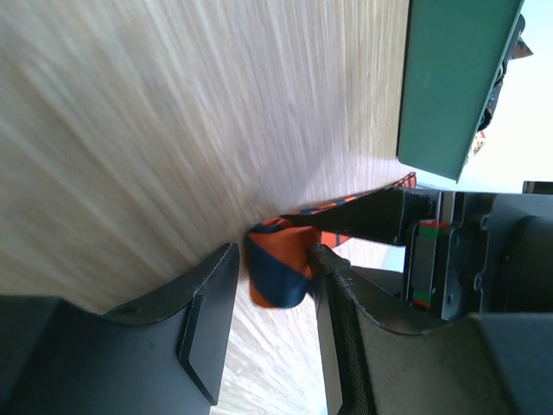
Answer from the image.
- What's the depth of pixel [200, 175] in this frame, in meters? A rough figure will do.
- 0.12 m
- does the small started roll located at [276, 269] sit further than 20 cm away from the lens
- No
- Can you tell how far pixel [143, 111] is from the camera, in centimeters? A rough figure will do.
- 9 cm
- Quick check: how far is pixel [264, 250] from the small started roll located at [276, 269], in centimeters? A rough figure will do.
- 1 cm
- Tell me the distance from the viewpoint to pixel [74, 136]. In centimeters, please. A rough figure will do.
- 8 cm
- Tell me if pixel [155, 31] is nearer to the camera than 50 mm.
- No
